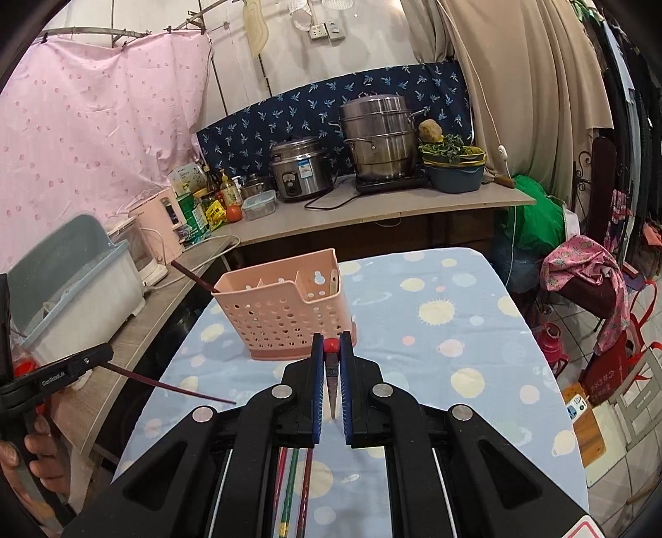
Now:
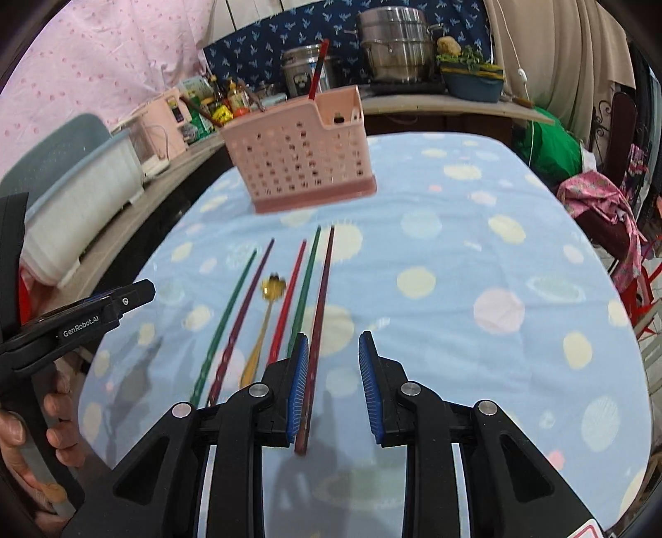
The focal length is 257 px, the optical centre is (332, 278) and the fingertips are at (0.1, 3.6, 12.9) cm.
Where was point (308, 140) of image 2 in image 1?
[292, 312]
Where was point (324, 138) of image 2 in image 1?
[305, 310]
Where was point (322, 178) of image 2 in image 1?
[306, 339]
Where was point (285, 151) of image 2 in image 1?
[272, 319]
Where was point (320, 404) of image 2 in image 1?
[310, 527]
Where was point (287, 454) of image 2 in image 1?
out of view
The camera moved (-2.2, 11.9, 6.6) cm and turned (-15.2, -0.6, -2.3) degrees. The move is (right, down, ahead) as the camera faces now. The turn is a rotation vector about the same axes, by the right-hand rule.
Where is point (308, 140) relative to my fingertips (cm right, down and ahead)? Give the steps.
Match in image 1: (292, 312)
Lens distortion: too large to triangulate
Depth by eye ≈ 28.0 cm
Right of the camera ≈ -2.9 cm
Down from the camera ≈ -16.7 cm
From the fingertips = (right, down, depth) − fingertips = (-2.9, -16.7, 28.0) − (0.1, 3.6, 12.9) = (-3.0, -20.3, 15.1) cm
Between the fingers? no
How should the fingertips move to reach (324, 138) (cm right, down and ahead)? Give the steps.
Match in image 1: (305, 310)
Lens distortion: too large to triangulate
Depth by eye ≈ 27.8 cm
Right of the camera ≈ -1.0 cm
Down from the camera ≈ -16.8 cm
From the fingertips = (right, down, depth) − fingertips = (-1.0, -16.8, 27.8) − (0.1, 3.6, 12.9) = (-1.1, -20.4, 14.9) cm
Between the fingers? no
